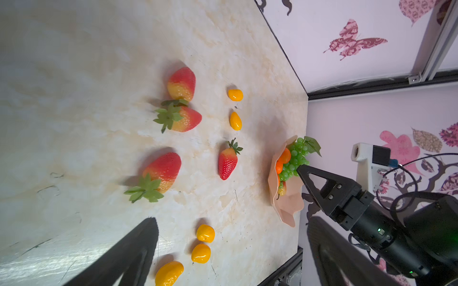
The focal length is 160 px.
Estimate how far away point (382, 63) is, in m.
0.650
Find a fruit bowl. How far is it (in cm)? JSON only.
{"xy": [288, 204], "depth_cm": 52.8}
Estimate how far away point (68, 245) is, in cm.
15.8
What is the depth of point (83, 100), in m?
0.166
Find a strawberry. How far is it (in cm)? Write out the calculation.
Pixel: (228, 156)
Edge pixels: (220, 177), (235, 142)
Size in the image = √((235 - 220)² + (177 - 142)²) = 38 px
True size ≈ 7.2 cm
Depth = focal length · true size / size in the image = 160 · 7.2 / 38 = 30.3 cm
